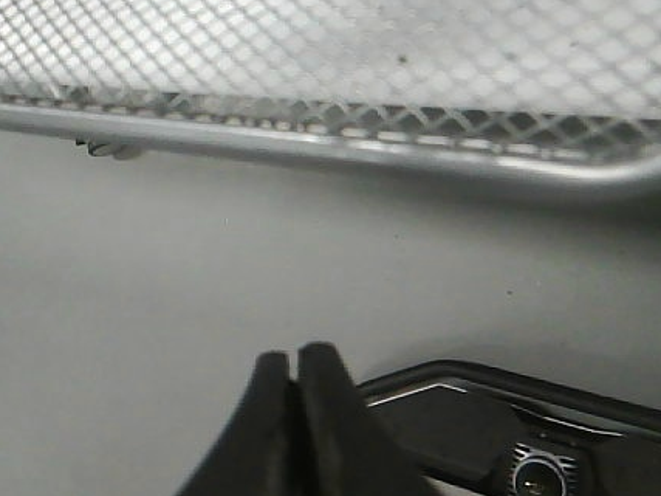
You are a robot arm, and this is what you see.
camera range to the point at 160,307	124.5 cm
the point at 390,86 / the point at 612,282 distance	77.9 cm
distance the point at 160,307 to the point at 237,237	19.2 cm
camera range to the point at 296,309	113.3 cm
